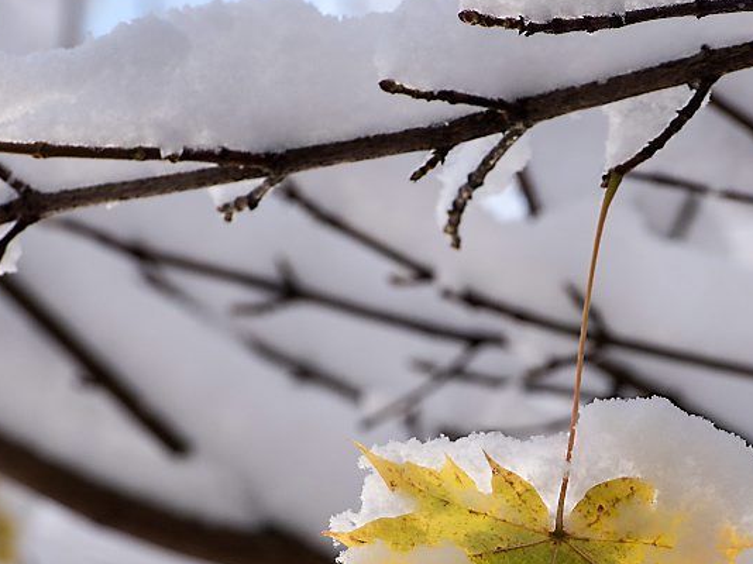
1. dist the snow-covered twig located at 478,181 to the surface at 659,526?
approximately 9.6 cm
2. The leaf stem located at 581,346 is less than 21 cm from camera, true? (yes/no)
no
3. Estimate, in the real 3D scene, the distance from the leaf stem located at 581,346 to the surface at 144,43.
approximately 14.8 cm
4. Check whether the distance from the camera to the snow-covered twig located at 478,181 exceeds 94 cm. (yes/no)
no
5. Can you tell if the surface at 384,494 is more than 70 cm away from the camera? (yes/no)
no
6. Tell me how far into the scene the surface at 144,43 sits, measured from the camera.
approximately 44.3 cm
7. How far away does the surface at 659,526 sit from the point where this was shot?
approximately 38.7 cm
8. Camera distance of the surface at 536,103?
approximately 39.9 cm
